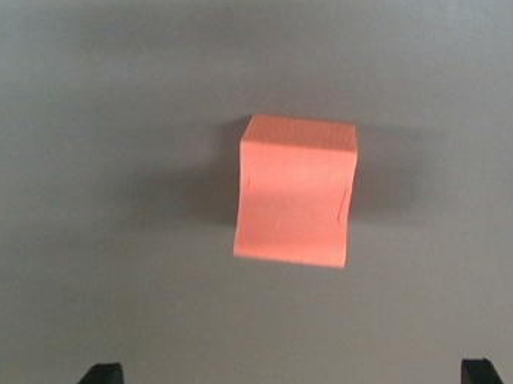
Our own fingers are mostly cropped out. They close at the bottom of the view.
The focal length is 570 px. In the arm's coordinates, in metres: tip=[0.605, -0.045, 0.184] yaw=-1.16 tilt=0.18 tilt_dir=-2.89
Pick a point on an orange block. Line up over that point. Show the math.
Orange block: at (296, 161)
Going straight down, the gripper lands at: (315, 201)
Gap right in the picture ~ -0.009 m
Gap up in the picture ~ 0.020 m
Picture right, in the arm's axes = (cos(yaw), sin(yaw)) = (cos(-1.16), sin(-1.16)) = (0.399, -0.917)
Picture up, in the arm's axes = (-sin(yaw), cos(yaw)) = (0.917, 0.399)
Move = gap right * picture right + gap up * picture up = -0.009 * (0.399, -0.917) + 0.020 * (0.917, 0.399) = (0.015, 0.016) m
Target = tip + move = (0.605, -0.045) + (0.015, 0.016) = (0.620, -0.029) m
Distance to move = sqrt(0.015**2 + 0.016**2) = 0.022 m
Lined up already (within 0.02 m)? 0.022 >= 0.02, so no
